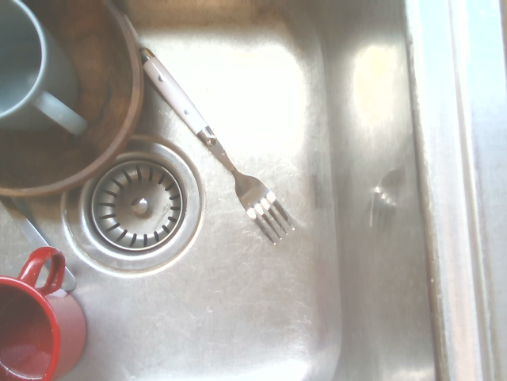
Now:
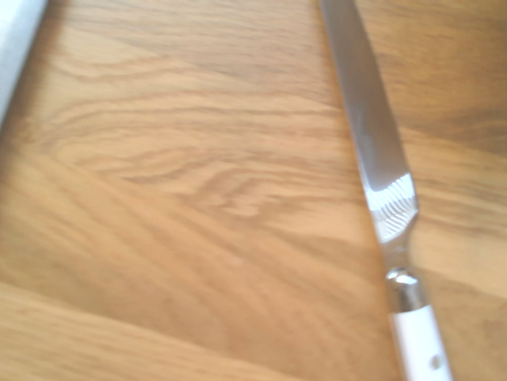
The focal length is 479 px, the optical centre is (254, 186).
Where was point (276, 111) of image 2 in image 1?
out of view
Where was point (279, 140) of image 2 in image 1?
out of view
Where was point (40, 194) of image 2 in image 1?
out of view
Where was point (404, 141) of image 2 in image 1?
out of view
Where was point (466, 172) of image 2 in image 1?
out of view
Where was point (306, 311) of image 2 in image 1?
out of view
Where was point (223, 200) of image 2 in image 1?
out of view
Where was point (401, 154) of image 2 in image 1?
out of view
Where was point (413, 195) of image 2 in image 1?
out of view
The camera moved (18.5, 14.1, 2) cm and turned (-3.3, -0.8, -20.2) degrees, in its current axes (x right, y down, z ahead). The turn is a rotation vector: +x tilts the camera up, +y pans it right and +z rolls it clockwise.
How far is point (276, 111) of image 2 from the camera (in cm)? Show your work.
In image 1: out of view, so can't triangulate
Depth by eye ≈ 17.9 cm
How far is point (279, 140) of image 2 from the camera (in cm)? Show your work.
In image 1: out of view, so can't triangulate
Depth by eye ≈ 17.9 cm
